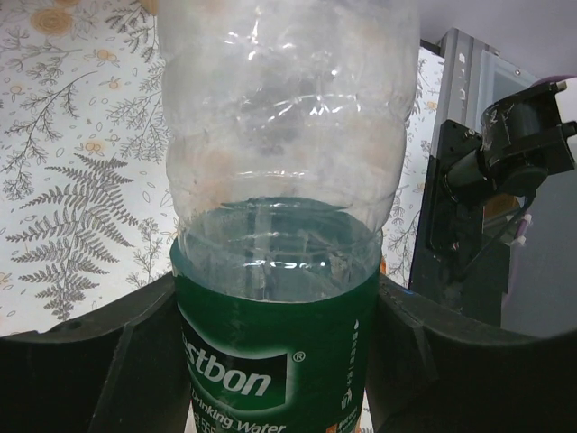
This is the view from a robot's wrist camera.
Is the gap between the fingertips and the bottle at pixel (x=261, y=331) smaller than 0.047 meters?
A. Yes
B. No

B

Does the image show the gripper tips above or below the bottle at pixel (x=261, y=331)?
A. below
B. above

B

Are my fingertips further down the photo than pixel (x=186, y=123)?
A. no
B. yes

B

